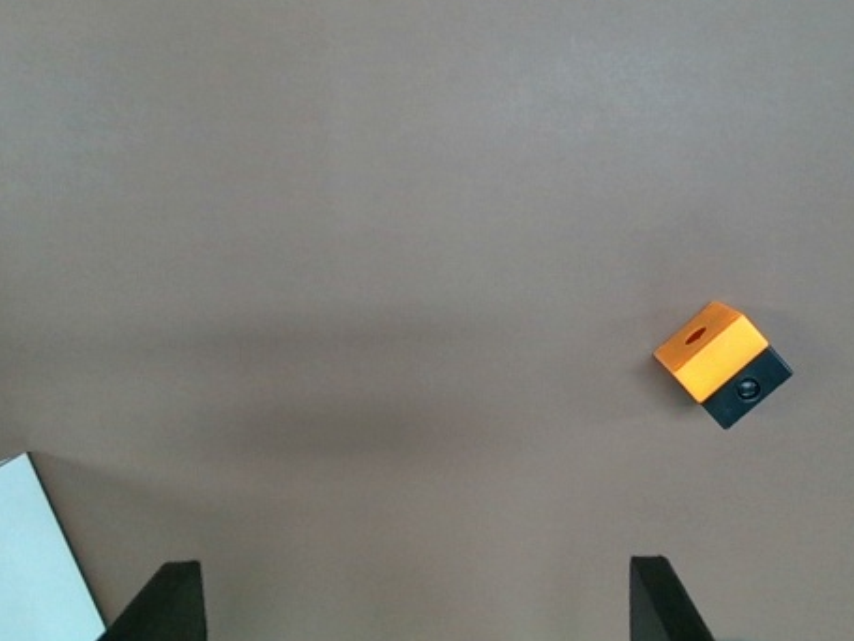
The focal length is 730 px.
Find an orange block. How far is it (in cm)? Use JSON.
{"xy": [720, 340], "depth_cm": 56.8}
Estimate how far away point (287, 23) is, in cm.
60.5
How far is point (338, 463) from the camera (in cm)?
67.0
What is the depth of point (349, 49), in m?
0.607
